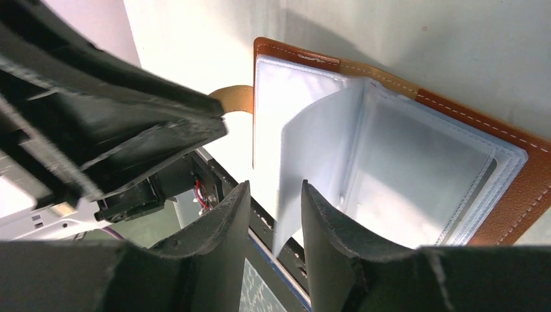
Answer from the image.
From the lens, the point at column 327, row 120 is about 5 in away.
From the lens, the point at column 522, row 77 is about 4 in away.
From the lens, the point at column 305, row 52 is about 6 in away.
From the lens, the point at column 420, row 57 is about 5 in away.
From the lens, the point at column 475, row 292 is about 1 in away.
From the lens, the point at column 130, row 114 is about 6 in away.
